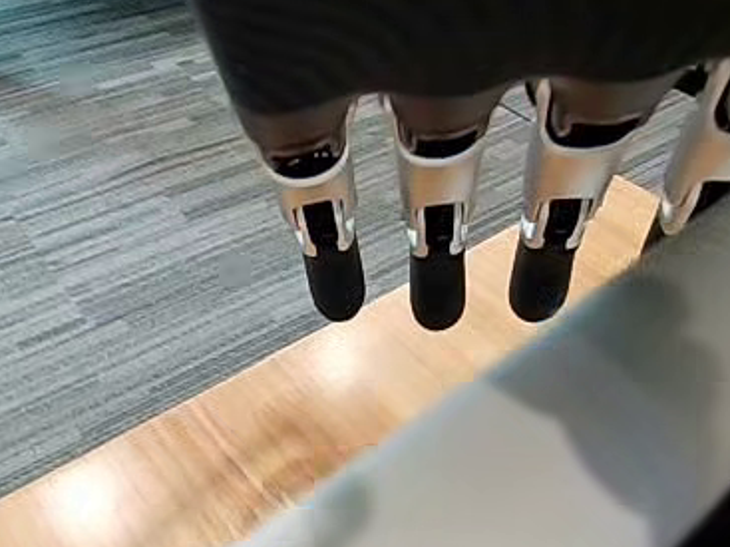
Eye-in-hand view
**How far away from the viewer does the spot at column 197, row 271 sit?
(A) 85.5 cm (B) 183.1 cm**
A

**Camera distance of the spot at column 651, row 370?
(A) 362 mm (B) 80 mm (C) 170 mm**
B

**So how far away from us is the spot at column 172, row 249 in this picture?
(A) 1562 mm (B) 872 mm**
B

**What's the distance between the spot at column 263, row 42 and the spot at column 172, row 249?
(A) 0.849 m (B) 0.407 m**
A

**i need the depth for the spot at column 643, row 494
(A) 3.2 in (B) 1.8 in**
A

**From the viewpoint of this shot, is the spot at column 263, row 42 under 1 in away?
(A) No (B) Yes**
A

